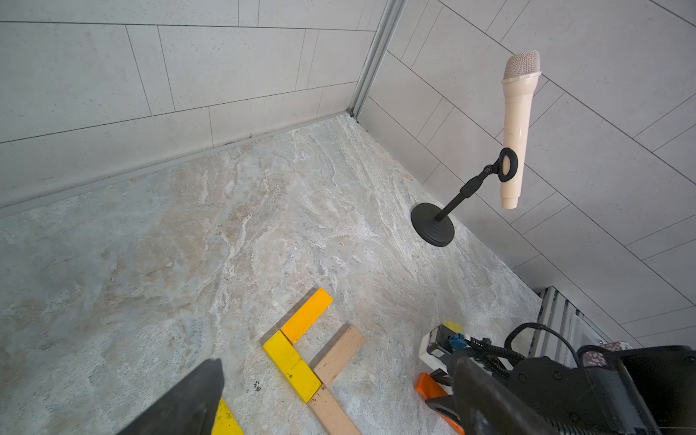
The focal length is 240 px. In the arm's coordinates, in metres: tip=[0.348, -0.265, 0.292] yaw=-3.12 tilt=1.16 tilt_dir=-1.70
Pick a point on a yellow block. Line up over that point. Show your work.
Yellow block: pixel (293, 367)
Where the gripper would land: (267, 411)
Error right in the image ≈ 0.025 m
Error up in the image ≈ 0.045 m
Image right, in the arm's axes = (cos(yaw), sin(yaw)) = (cos(-3.12), sin(-3.12)) = (-1.000, -0.022)
Image up, in the arm's axes = (-sin(yaw), cos(yaw)) = (0.022, -1.000)
Move = error right × image right + error up × image up = 0.025 × (-1.000, -0.022) + 0.045 × (0.022, -1.000) = (-0.024, -0.046) m
New position = tip + move = (0.348, -0.265) + (-0.024, -0.046) = (0.324, -0.311) m
Distance to move = √((-0.024)² + (-0.046)²) = 0.052 m
Lined up before moving (within 0.02 m)? 0.052 ≥ 0.02, so no
